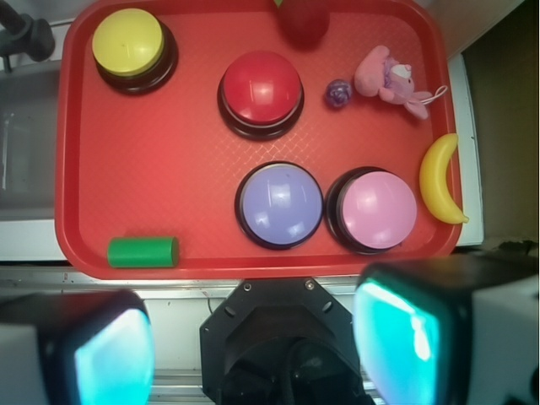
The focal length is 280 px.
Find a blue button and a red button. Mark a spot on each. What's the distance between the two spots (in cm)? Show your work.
Blue button: pixel (279, 204), depth ~ 24.7 cm
Red button: pixel (260, 88), depth ~ 25.1 cm
Offset in the image plane ~ 10.7 cm
Depth offset = 25.1 - 24.7 = 0.4 cm
Total distance = sqrt(offset in the image plane**2 + depth offset**2) = sqrt(10.7**2 + 0.4**2) = 10.7 cm
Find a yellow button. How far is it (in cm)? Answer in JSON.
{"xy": [126, 40], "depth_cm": 26.3}
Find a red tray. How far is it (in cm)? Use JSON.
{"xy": [168, 168], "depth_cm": 28.6}
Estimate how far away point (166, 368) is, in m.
0.278
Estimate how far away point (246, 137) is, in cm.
28.3
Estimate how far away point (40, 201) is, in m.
0.282
